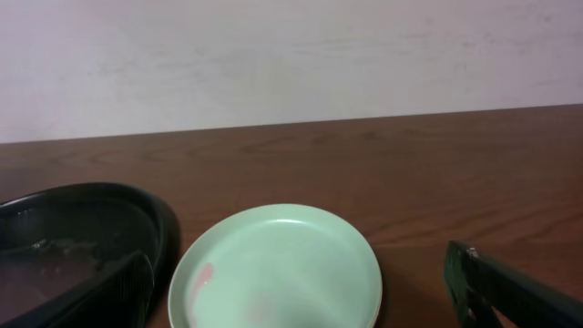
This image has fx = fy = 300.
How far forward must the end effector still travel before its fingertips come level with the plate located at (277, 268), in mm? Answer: 155 millimetres.
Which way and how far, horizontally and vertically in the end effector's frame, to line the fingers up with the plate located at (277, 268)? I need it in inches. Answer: Left by 0.5 inches / down by 5.9 inches.
